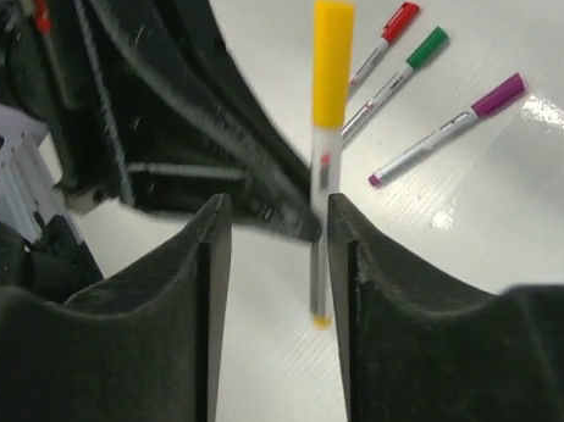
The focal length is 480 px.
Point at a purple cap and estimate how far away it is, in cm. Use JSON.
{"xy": [509, 90], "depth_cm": 36.0}
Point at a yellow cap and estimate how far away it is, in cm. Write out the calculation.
Pixel: (332, 42)
Edge pixels: (331, 128), (334, 0)
Apparent size = √((334 − 331)² + (128 − 0)²) = 128 px
Real size ≈ 4.0 cm
Distance from the camera = focal length × real size / apparent size = 480 × 4.0 / 128 = 15.0 cm
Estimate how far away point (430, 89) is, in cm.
40.5
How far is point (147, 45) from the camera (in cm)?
16.5
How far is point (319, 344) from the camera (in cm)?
38.8
